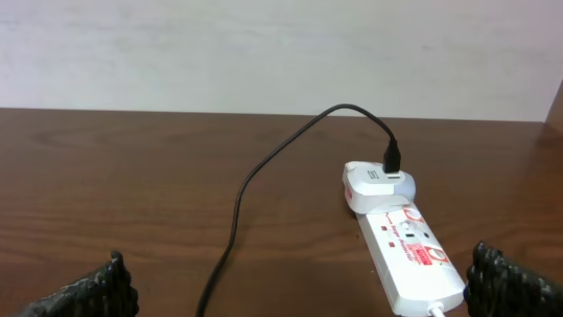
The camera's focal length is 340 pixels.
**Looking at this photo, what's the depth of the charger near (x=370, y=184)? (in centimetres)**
Approximately 34.0 cm.

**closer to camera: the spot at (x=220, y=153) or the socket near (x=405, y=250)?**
The socket near (x=405, y=250) is closer to the camera.

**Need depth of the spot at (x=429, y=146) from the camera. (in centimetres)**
Somewhere near 53.5 cm.

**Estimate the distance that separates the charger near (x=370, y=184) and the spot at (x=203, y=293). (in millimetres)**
~187 mm

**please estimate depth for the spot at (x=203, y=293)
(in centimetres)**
28.4 cm or so.

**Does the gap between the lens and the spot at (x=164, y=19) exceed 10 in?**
yes

